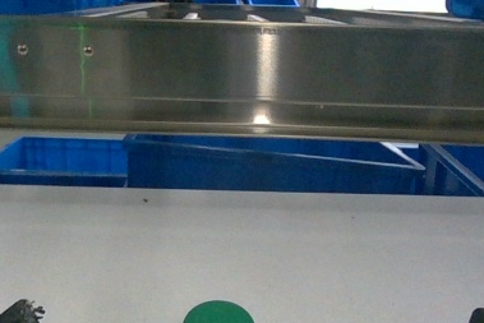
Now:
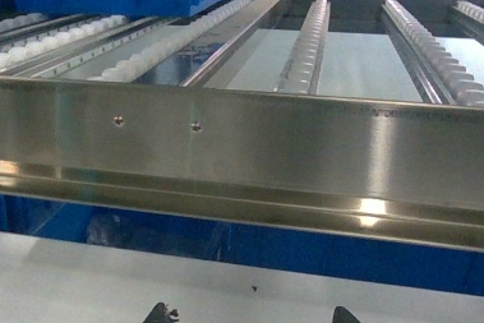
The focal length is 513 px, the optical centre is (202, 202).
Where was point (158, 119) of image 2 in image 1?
[55, 46]
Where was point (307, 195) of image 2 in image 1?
[179, 105]
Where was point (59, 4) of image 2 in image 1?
out of view
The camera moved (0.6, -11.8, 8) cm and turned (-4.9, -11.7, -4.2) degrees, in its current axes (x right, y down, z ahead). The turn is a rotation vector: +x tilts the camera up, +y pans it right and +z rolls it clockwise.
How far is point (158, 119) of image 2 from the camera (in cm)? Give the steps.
Same point in image 1: (55, 46)
Lens distortion: small
With the camera's turn undone = (55, 46) rotated by (4.9, 11.7, 4.2) degrees = (174, -4)
Disparity in y = -4 - 119 = -123 px
Pixels from centre = -4 - 202 = -206 px
Depth = (focal length * move down - pixels from centre * move ahead) / disparity = (513 * (-11.8) - (-206) * 8) / (-123) = (-6053.4 - (-1648)) / (-123) = -4405.4 / (-123) = 35.8 cm
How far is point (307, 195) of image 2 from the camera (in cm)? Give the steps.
Same point in image 1: (179, 105)
Lens distortion: small
With the camera's turn undone = (179, 105) rotated by (4.9, 11.7, 4.2) degrees = (294, 59)
Disparity in y = 59 - 195 = -136 px
Pixels from centre = 59 - 202 = -143 px
Depth = (focal length * move down - pixels from centre * move ahead) / disparity = (513 * (-11.8) - (-143) * 8) / (-136) = (-6053.4 - (-1144)) / (-136) = -4909.4 / (-136) = 36.1 cm
